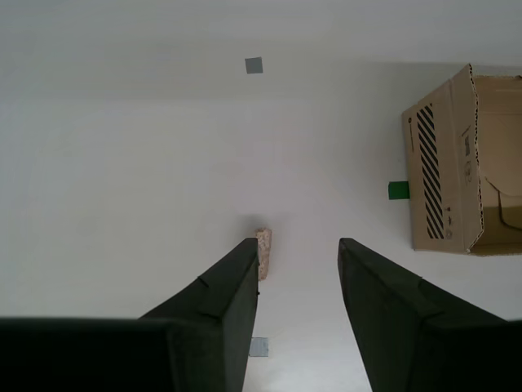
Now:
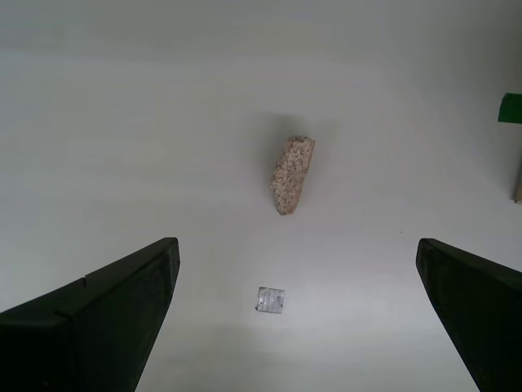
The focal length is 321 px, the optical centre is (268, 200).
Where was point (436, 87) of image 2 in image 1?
[345, 184]
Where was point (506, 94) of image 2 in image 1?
[390, 182]
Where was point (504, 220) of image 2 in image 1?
[411, 263]
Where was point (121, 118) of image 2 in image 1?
[144, 231]
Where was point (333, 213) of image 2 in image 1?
[293, 276]
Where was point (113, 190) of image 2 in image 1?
[141, 280]
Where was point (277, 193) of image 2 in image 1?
hidden
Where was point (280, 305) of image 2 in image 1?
[267, 350]
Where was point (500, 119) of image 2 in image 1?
[390, 198]
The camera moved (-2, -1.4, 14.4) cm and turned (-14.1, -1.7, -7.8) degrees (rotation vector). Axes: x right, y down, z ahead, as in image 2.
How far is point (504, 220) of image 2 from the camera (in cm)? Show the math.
Match in image 1: (411, 263)
Lens distortion: small
Without the rotation = (411, 263) rotated by (14.1, 1.7, 7.8) degrees = (414, 203)
Parallax in x = 414 − 504 = -90 px
Pixels from centre = 414 − 268 = 146 px
Depth = (focal length × move right − pixels from centre × move ahead) / parallax = (321 × (-2) − 146 × 14.4) / (-90) = (-642 − 2102.4) / (-90) = -2744.4 / (-90) = 30.5 cm
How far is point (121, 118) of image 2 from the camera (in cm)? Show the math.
Match in image 1: (144, 231)
Lens distortion: small
Without the rotation = (144, 231) rotated by (14.1, 1.7, 7.8) degrees = (156, 135)
Parallax in x = 156 − 121 = 35 px
Pixels from centre = 156 − 268 = -112 px
Depth = (focal length × move right − pixels from centre × move ahead) / parallax = (321 × (-2) − (-112) × 14.4) / 35 = (-642 − (-1612.8)) / 35 = 970.8 / 35 = 27.7 cm
